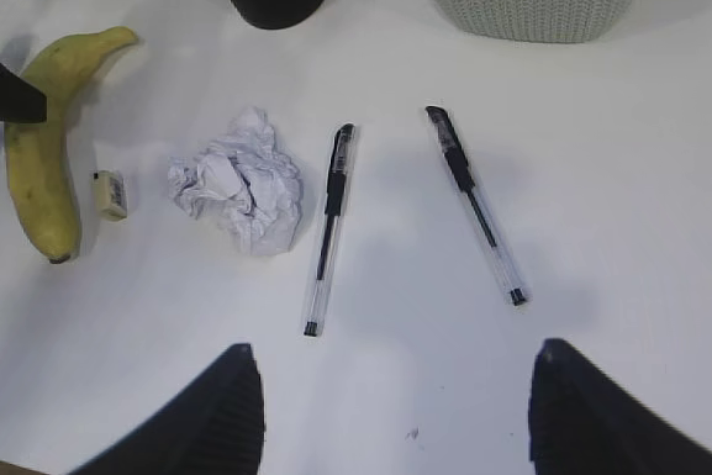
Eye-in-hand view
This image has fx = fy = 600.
> Before grasping the paper at (240, 181), does the gripper need to go left? True or false?
true
> does the pen at (506, 273) fall within 50 cm of gripper tips
True or false?
true
> I need the approach-axis distance from the fingertips to the paper at (240, 181). (Unit: cm)
27
